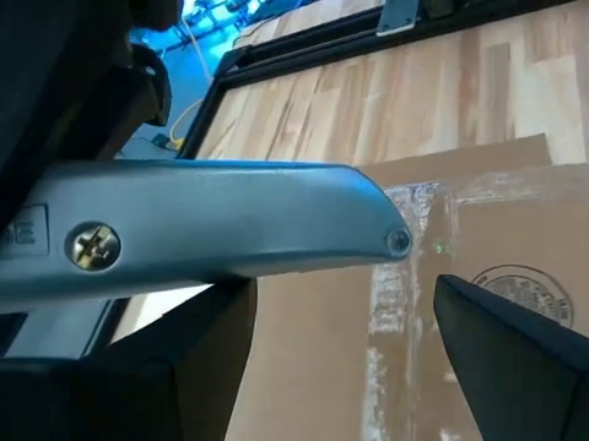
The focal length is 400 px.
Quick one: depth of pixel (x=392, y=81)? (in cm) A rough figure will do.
Approximately 49 centimetres.
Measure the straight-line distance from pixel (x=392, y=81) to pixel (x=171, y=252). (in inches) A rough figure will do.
About 18 inches, straight-line.
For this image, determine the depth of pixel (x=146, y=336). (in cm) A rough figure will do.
The depth is 7 centimetres.
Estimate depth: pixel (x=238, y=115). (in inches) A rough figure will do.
Approximately 25 inches.
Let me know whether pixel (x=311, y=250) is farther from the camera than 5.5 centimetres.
yes
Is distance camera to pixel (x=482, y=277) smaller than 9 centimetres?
no
